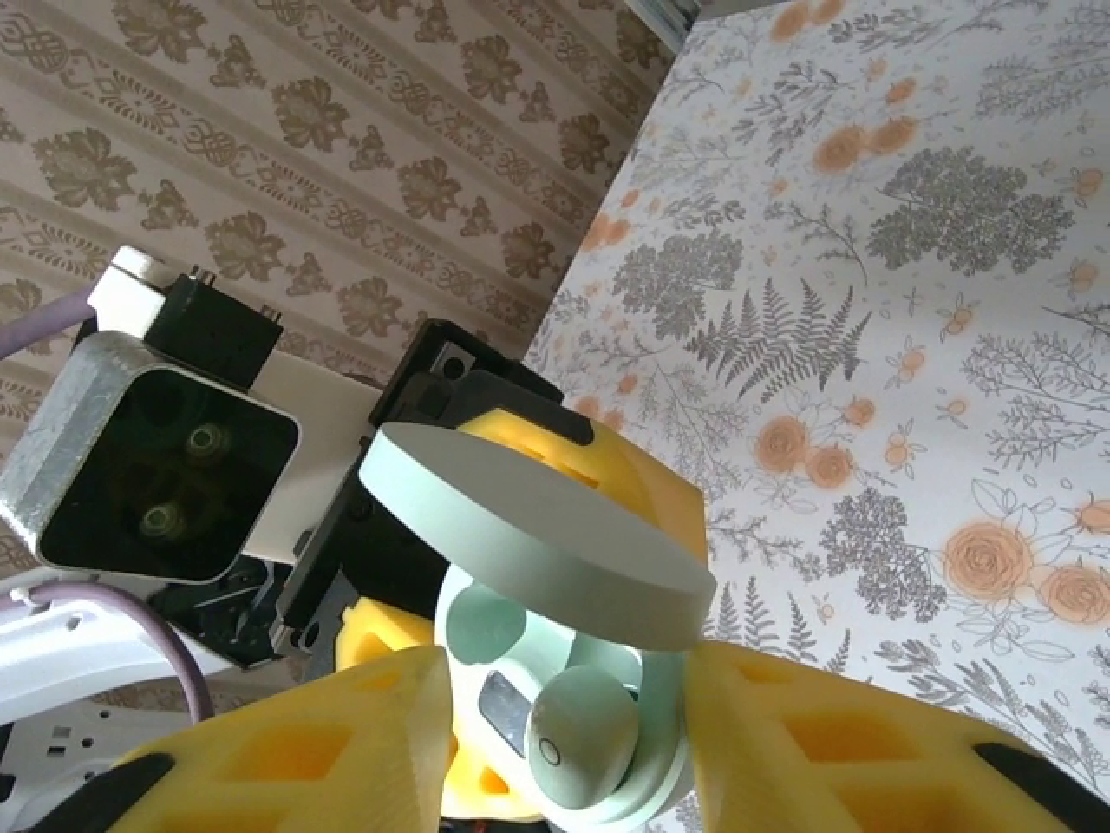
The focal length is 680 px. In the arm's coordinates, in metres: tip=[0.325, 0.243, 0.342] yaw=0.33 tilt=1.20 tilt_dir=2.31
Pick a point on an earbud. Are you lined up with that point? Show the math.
Earbud: pixel (581, 738)
Spot straight below the gripper: (568, 674)
Error right in the picture ≈ 0.001 m
Error up in the picture ≈ -0.008 m
Picture right, in the arm's axes = (cos(yaw), sin(yaw)) = (cos(0.33), sin(0.33)) = (0.946, 0.324)
Picture up, in the arm's axes = (-sin(yaw), cos(yaw)) = (-0.324, 0.946)
Move = error right * picture right + error up * picture up = 0.001 * (0.946, 0.324) + (-0.008) * (-0.324, 0.946) = (0.004, -0.007) m
Goal = tip + move = (0.325, 0.243) + (0.004, -0.007) = (0.329, 0.236) m
Distance to move = sqrt(0.004^2 + (-0.007)^2) = 0.008 m
Lined up (within 0.02 m)? 0.008 < 0.02, so yes
